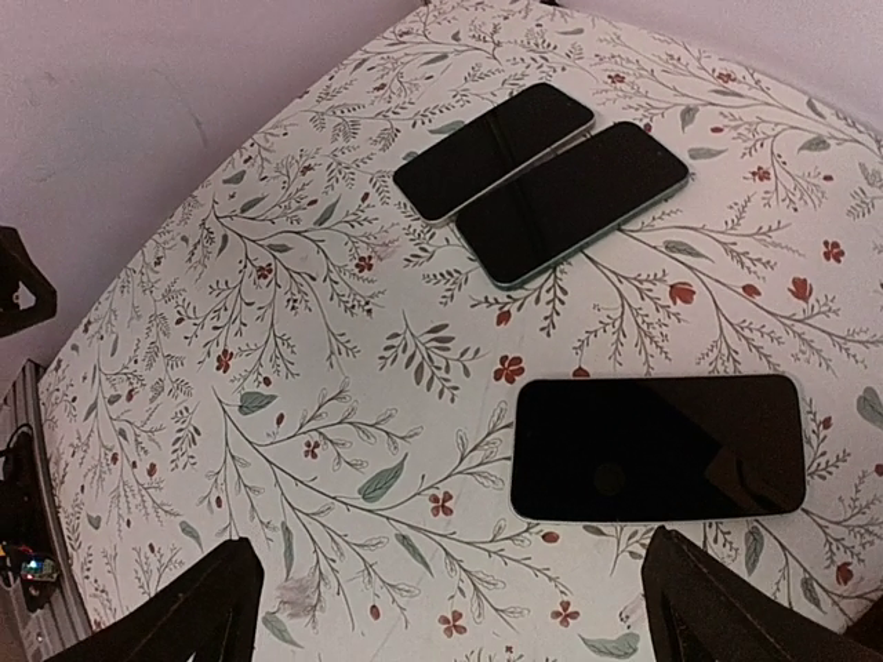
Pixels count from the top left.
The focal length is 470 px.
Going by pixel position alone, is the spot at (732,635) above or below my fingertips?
Below
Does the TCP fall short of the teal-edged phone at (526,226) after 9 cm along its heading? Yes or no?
Yes
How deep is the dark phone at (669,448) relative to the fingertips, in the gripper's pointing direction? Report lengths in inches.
3.6 in
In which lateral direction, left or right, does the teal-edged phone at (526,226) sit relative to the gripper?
Right
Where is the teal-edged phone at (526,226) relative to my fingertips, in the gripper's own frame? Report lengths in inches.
1.9 in to the right / 1.0 in up / 8.4 in forward
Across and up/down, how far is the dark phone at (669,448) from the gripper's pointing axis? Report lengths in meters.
0.104 m to the right / 0.047 m down
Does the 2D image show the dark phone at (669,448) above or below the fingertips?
Above
